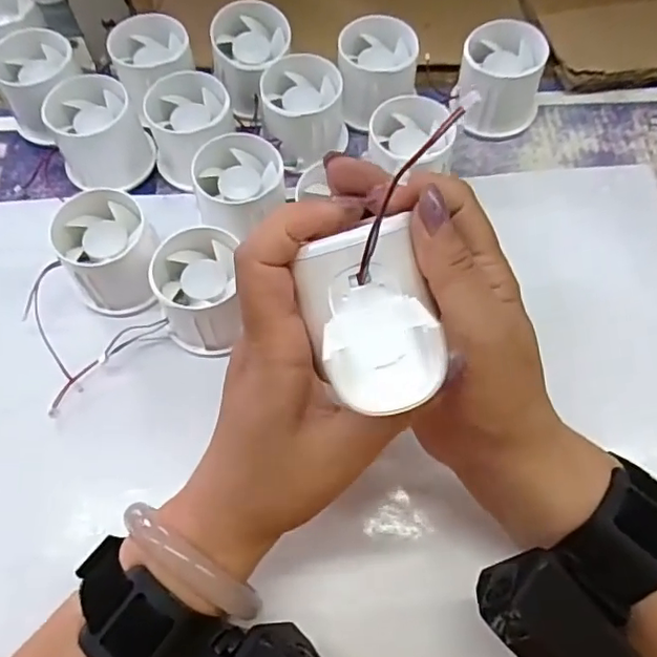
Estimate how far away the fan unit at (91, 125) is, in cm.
38.5
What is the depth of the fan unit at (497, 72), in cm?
39.9
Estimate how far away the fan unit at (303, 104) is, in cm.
38.6
